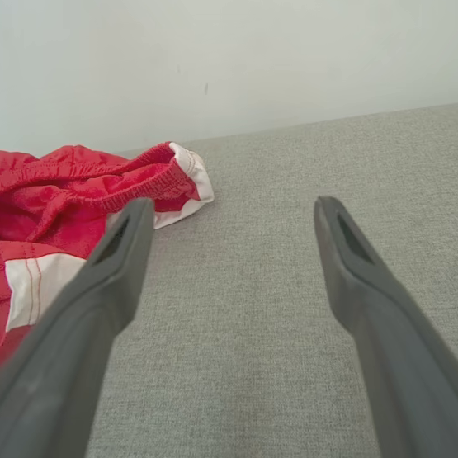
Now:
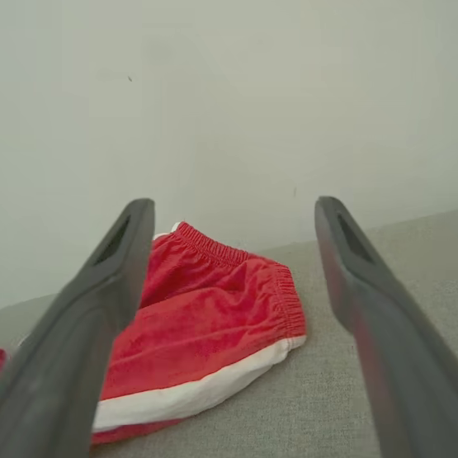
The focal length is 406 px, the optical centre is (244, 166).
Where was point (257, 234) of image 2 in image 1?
[163, 129]
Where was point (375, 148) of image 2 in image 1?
[287, 47]
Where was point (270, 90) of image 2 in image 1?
out of view
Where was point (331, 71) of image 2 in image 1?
out of view
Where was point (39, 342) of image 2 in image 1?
on the gripper
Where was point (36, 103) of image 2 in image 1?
out of view
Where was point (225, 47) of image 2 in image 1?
out of view
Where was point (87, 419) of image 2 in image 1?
on the gripper
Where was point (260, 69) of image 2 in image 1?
out of view
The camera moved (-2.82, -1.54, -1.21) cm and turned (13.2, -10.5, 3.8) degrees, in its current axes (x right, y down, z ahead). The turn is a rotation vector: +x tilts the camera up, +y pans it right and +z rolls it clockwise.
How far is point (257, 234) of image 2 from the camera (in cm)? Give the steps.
In image 1: (163, 129)
Lens distortion: small
With the camera's turn undone = (163, 129) rotated by (-13.2, 10.5, -3.8) degrees = (239, 226)
Disparity in x = 239 - 257 = -18 px
Pixels from centre = 239 - 244 = -5 px
Depth = (focal length * move right - pixels from centre * move ahead) / disparity = (406 * (-2.82) - (-5) * (-1.21)) / (-18) = (-1144.92 - 6.05) / (-18) = -1150.97 / (-18) = 63.9 cm
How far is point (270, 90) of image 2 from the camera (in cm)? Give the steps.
In image 1: out of view, so can't triangulate
Depth by eye ≈ 55.9 cm
